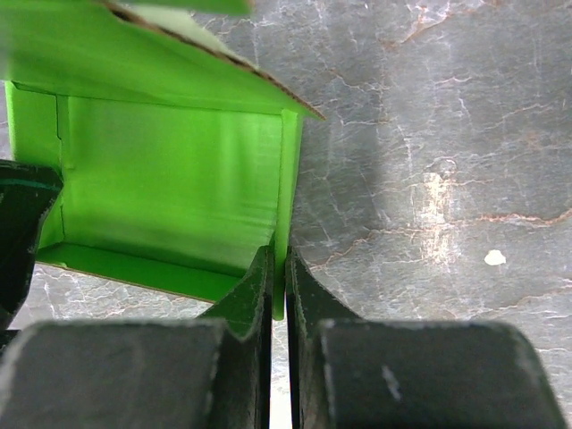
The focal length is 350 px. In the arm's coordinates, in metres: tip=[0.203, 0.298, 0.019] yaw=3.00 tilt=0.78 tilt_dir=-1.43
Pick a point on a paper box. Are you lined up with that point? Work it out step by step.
Paper box: at (170, 138)
Spot straight below the gripper: (279, 257)
Offset right in the image ≈ -0.054 m
Offset up in the image ≈ 0.052 m
Image right, in the arm's axes = (cos(yaw), sin(yaw)) = (cos(3.00), sin(3.00)) = (-0.990, 0.141)
Image up, in the arm's axes = (-sin(yaw), cos(yaw)) = (-0.141, -0.990)
Move = offset right · image right + offset up · image up = -0.054 · (-0.990, 0.141) + 0.052 · (-0.141, -0.990) = (0.046, -0.059) m
Goal = tip + move = (0.203, 0.298) + (0.046, -0.059) = (0.249, 0.239) m
Distance to move = √(0.046² + (-0.059)²) = 0.075 m
Lined up (within 0.02 m)? 0.075 ≥ 0.02, so no
